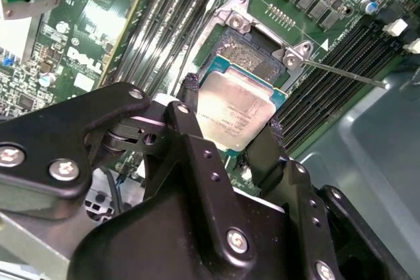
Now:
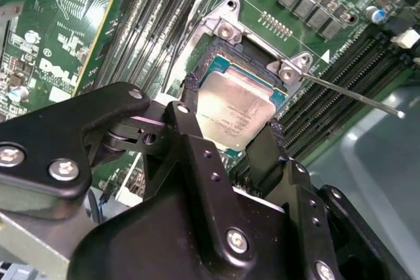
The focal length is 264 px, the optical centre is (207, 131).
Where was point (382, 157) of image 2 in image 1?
[376, 134]
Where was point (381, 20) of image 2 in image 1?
[374, 12]
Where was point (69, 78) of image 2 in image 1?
[94, 65]
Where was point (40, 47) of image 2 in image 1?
[69, 37]
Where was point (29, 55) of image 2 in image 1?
[58, 44]
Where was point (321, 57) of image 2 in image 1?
[321, 46]
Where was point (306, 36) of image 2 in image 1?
[307, 26]
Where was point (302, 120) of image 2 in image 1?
[303, 103]
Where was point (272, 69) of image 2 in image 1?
[277, 56]
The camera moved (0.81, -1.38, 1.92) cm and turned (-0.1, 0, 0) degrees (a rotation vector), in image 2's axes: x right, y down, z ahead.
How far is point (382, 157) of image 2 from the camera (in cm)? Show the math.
Match in image 1: (376, 134)
Lens distortion: small
Corrected for the turn = (376, 134) rotated by (0.1, 0, 0) degrees = (376, 134)
Disparity in y = 134 - 157 = -23 px
Pixels from centre = 134 - 131 = 3 px
Depth = (focal length × move down - pixels from centre × move ahead) / disparity = (264 × (-1.38) - 3 × 1.92) / (-23) = (-364.32 - 5.76) / (-23) = -370.08 / (-23) = 16.1 cm
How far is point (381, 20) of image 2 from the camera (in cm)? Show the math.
Match in image 1: (374, 12)
Lens distortion: small
Corrected for the turn = (374, 12) rotated by (0.1, 0, 0) degrees = (374, 11)
Disparity in y = 11 - 20 = -9 px, too small to triangulate
Depth by eye ≈ 14.3 cm
